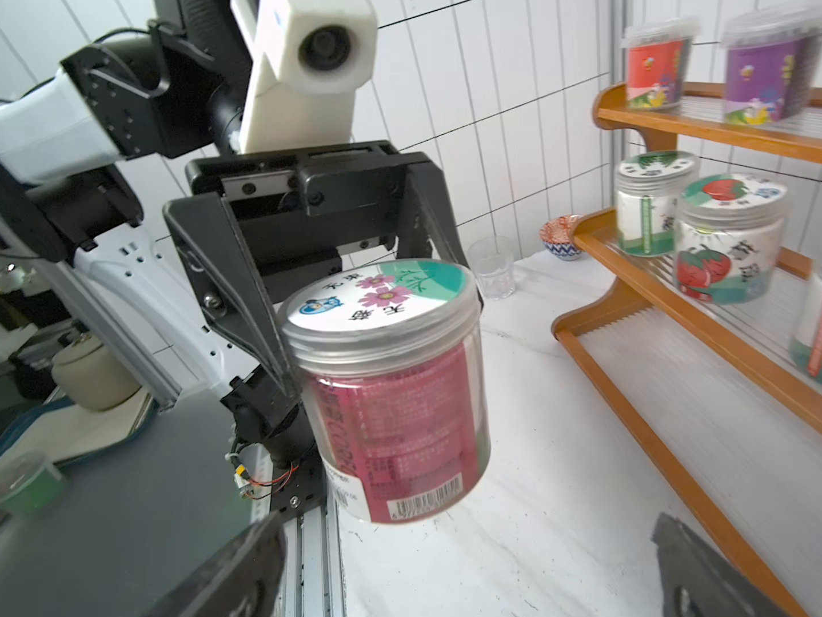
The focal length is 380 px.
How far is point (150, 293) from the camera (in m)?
0.415
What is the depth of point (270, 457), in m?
0.532
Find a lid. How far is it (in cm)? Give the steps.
Pixel: (388, 314)
Edges: (284, 342), (477, 294)
Size in the image = √((477 - 284)² + (342 - 294)²) = 199 px
Physical size ≈ 6.8 cm
Distance from the camera = focal length · physical size / size in the image = 380 · 6.8 / 199 = 13.0 cm
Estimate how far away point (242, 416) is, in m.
0.473
